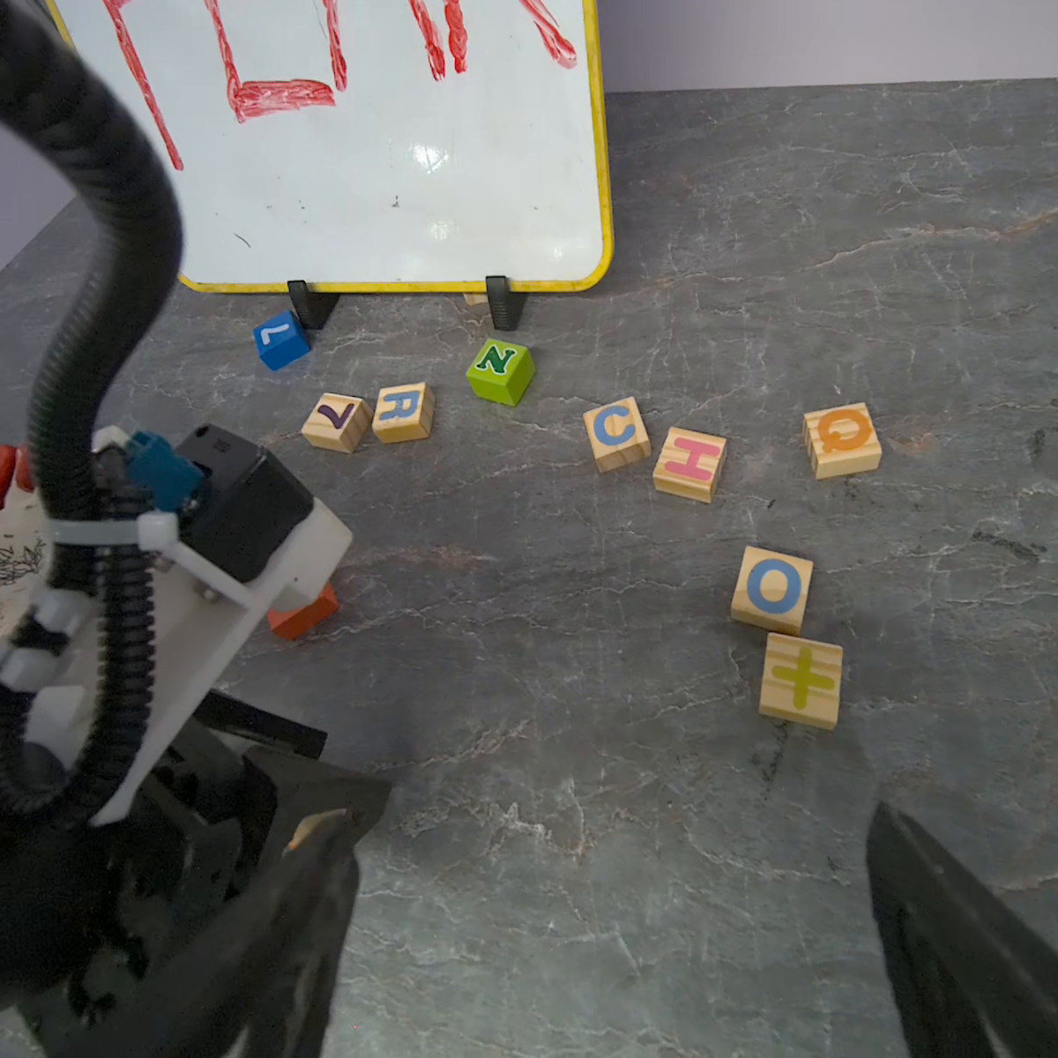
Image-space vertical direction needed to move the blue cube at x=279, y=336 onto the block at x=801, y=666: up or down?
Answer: Down.
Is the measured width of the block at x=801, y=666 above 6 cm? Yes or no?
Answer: No.
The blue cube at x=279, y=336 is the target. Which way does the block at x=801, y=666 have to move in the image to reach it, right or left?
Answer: Left.
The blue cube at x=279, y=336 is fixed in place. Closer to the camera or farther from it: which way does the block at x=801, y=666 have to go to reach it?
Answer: Farther.
